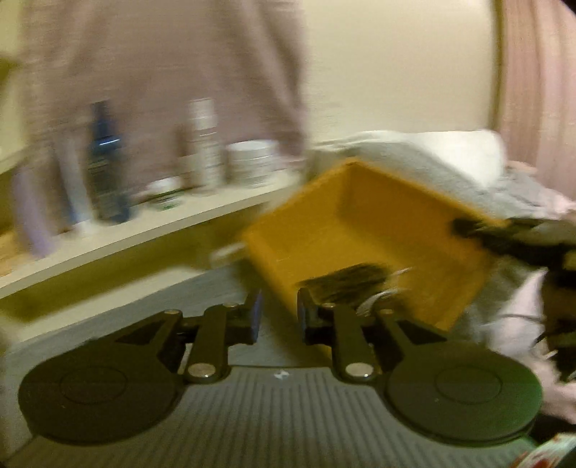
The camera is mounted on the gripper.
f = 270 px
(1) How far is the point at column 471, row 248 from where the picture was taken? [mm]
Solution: 252mm
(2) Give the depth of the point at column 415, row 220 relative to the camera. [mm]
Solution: 319mm
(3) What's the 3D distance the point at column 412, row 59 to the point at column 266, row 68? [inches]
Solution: 22.5in
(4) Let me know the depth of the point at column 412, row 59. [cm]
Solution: 62.8cm
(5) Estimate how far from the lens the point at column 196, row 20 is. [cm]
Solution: 26.7cm
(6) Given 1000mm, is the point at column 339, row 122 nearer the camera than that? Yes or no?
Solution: yes
